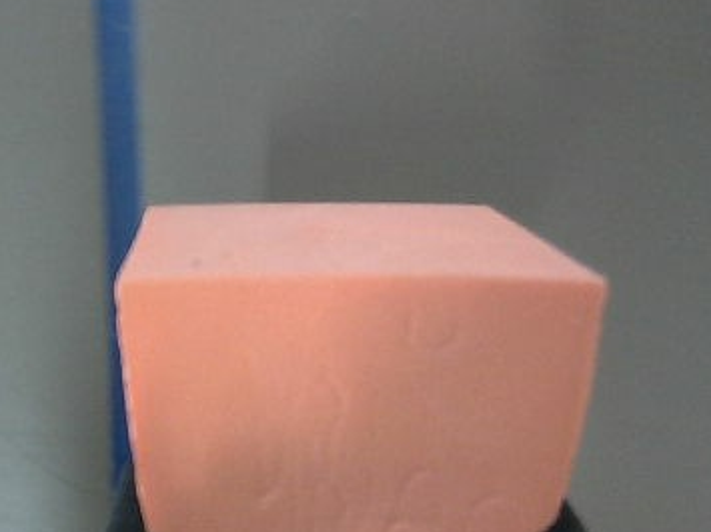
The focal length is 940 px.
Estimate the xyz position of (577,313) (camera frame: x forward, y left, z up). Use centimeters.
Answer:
(12.1, -2.8, -0.6)

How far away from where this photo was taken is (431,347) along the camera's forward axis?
120mm

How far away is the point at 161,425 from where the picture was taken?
0.118m

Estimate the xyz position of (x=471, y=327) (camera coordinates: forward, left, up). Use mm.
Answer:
(119, -14, -8)

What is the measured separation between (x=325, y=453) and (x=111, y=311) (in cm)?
12.0

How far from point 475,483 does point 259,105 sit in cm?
12.3

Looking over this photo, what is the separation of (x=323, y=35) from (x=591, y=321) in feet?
0.398

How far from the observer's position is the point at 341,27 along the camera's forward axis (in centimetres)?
22.0

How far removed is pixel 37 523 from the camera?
233 mm

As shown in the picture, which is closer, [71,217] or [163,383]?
[163,383]

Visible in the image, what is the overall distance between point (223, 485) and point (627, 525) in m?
0.156

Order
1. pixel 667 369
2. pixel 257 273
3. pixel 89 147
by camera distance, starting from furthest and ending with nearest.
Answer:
pixel 667 369 → pixel 89 147 → pixel 257 273

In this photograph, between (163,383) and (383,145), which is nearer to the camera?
(163,383)

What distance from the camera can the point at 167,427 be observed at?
11.9cm

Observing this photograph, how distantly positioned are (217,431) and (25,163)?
126 mm

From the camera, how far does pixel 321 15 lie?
21.9cm

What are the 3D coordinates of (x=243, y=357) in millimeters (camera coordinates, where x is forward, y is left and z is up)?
(117, 14, -11)

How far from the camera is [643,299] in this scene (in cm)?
23.7

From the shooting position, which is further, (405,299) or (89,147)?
(89,147)

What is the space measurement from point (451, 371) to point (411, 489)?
0.017 m

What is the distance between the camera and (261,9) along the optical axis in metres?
0.217

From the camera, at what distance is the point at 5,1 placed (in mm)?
212

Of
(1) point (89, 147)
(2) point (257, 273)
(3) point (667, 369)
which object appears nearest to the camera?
(2) point (257, 273)
